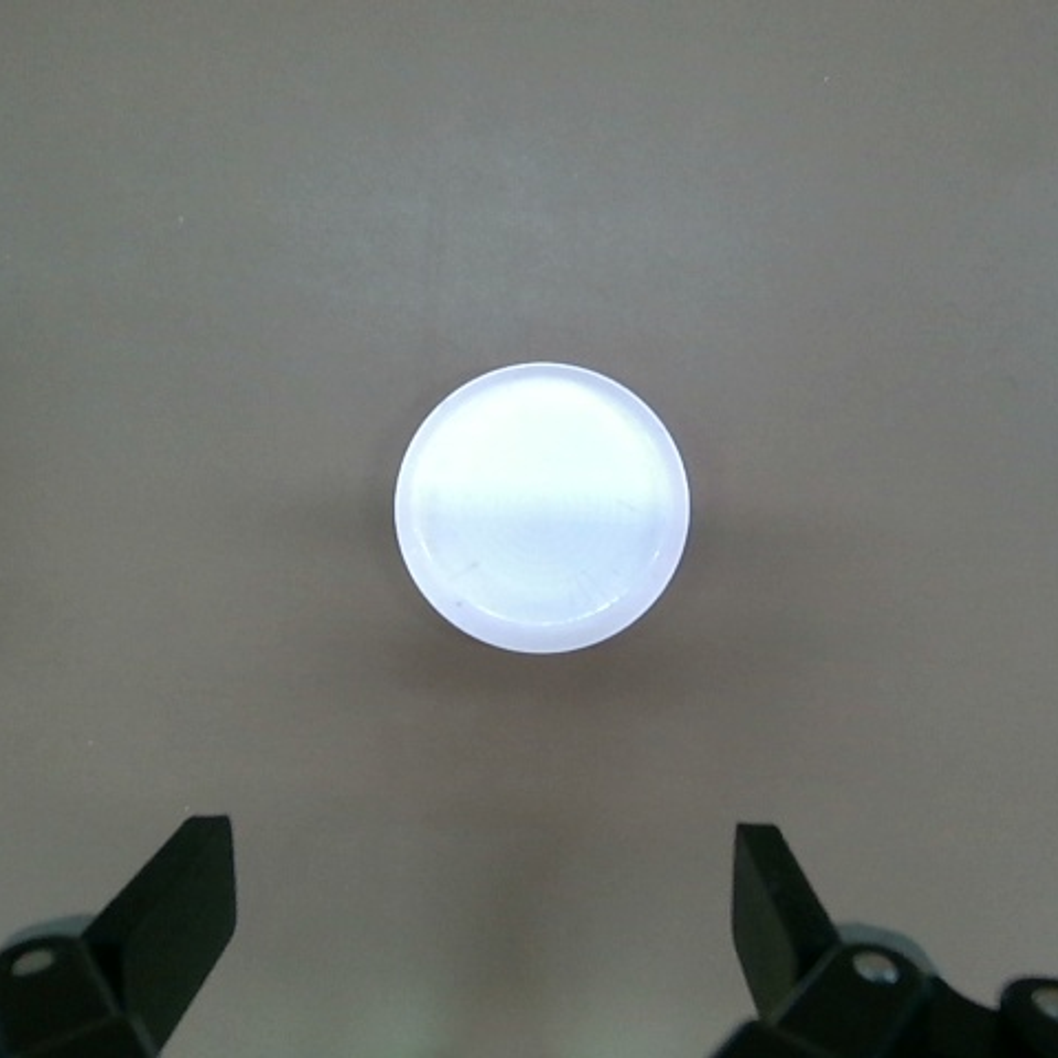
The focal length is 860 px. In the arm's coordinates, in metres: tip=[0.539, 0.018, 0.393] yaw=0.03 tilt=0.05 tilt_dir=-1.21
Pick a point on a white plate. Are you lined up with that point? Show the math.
White plate: pixel (538, 490)
Going straight down, the gripper lands at: (514, 525)
Offset right in the picture: about 0.016 m
Offset up in the picture: about 0.023 m
Picture right, in the arm's axes = (cos(yaw), sin(yaw)) = (cos(0.03), sin(0.03)) = (1.000, 0.030)
Picture up, in the arm's axes = (-sin(yaw), cos(yaw)) = (-0.030, 1.000)
Move = offset right * picture right + offset up * picture up = 0.016 * (1.000, 0.030) + 0.023 * (-0.030, 1.000) = (0.015, 0.023) m
New position = tip + move = (0.539, 0.018) + (0.015, 0.023) = (0.554, 0.041) m
Distance to move = sqrt(0.015^2 + 0.023^2) = 0.027 m
Lined up (within 0.02 m)? 0.027 >= 0.02, so no
